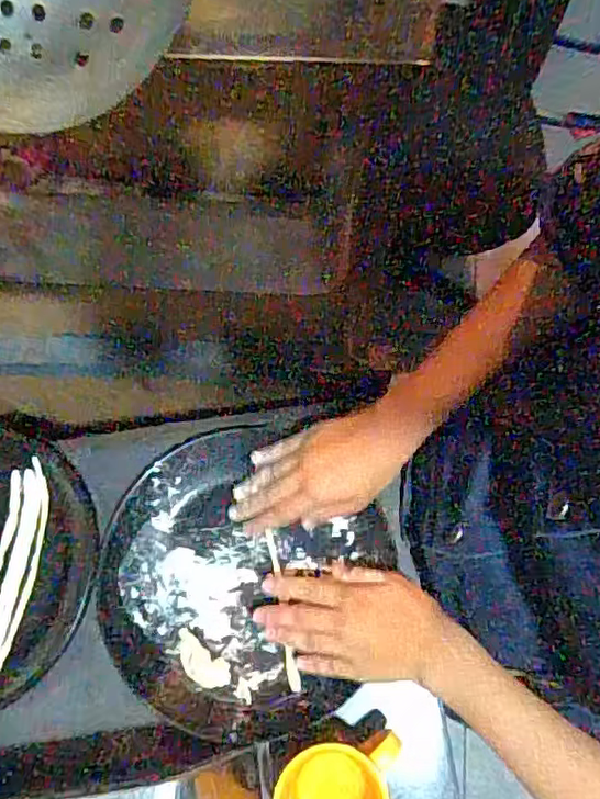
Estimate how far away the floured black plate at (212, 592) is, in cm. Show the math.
Edges: (247, 424), (247, 743)
Physical size ≈ 28.4 cm
Apparent size = 743 − 424 = 319 px
Focal length ≈ 650 px
Distance from the camera = focal length × physical size ÷ apparent size = 650 × 28.4 ÷ 319 = 57.9 cm
